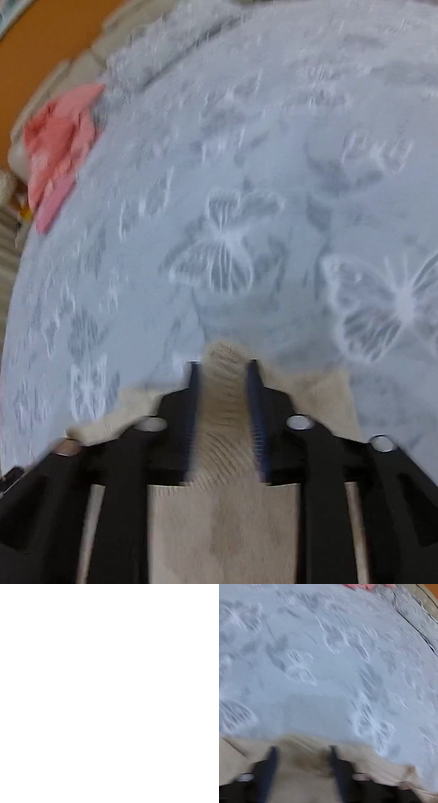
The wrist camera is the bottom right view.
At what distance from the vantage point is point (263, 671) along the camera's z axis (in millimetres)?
193

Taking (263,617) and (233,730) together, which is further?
(263,617)

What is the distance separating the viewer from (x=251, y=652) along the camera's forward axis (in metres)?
0.21

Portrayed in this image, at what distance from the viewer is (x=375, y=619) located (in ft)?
1.91

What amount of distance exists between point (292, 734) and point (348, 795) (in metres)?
0.12

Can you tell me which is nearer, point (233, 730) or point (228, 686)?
point (233, 730)

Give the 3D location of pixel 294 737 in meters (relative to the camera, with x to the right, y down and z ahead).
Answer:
(-0.041, 0.053, 0.170)

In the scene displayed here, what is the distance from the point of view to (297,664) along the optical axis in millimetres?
228

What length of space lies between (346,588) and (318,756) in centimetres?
87.0

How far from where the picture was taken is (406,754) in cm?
26.9

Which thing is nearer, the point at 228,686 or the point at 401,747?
the point at 228,686

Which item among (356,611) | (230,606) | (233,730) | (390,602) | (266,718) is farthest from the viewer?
(390,602)

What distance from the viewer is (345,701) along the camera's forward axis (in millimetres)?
240

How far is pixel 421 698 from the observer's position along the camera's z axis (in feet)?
1.42

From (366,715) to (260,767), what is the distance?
0.658ft

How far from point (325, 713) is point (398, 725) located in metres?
0.18

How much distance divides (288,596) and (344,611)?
0.20m

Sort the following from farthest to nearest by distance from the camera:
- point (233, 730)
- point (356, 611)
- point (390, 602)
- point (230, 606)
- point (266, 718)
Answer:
point (390, 602) > point (356, 611) > point (230, 606) > point (266, 718) > point (233, 730)

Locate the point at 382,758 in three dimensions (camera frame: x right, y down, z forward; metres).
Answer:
(0.095, 0.106, 0.223)

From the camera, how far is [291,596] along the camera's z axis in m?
0.36

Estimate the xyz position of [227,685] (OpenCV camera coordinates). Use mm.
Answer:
(-132, -14, 165)

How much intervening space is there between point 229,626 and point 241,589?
0.20 metres

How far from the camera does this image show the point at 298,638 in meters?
0.27
